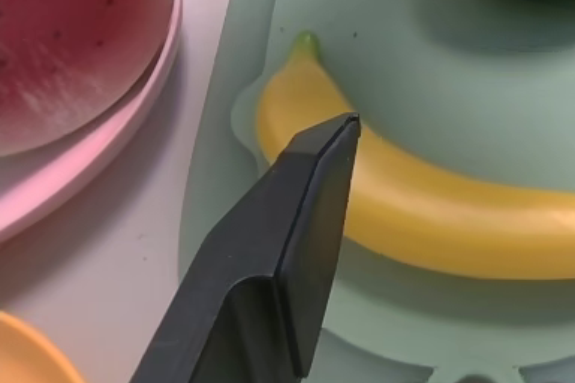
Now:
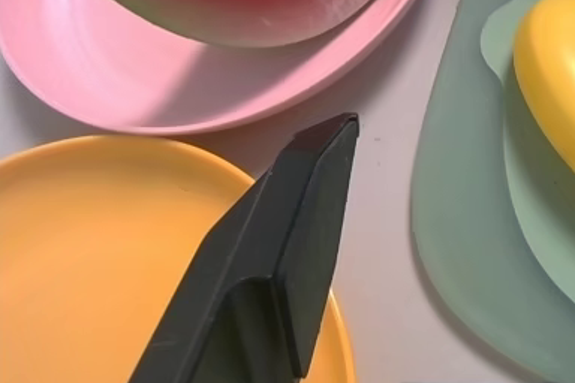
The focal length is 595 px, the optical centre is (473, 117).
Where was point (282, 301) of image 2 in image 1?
on the gripper
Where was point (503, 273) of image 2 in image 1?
hidden
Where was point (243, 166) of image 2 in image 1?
out of view
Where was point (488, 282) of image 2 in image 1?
hidden
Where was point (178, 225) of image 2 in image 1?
out of view
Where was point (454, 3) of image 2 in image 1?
[203, 90]
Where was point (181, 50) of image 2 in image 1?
out of view
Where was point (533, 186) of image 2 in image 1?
hidden
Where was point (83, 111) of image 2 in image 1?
out of view
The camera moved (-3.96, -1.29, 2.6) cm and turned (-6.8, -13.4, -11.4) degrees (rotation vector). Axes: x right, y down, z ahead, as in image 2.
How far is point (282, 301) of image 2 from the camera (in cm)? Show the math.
Match in image 1: it moves with the camera, so can't triangulate
Depth by eye ≈ 8.1 cm
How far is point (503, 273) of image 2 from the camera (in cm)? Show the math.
Match in image 1: hidden, so can't triangulate
Depth by eye ≈ 19.7 cm
